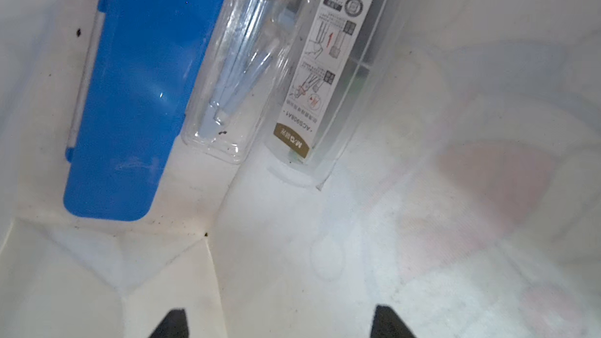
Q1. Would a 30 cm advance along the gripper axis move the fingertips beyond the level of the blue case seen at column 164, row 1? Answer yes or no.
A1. yes

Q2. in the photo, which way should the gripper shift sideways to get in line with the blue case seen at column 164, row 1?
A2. left

